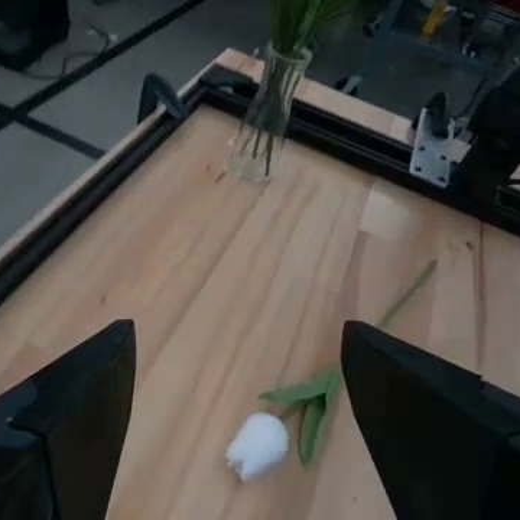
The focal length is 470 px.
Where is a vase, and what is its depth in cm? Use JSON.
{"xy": [256, 143], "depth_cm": 52.0}
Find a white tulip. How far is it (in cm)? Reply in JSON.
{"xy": [256, 449], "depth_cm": 31.1}
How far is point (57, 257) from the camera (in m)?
0.416
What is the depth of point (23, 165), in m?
1.761
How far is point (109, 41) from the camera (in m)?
2.504
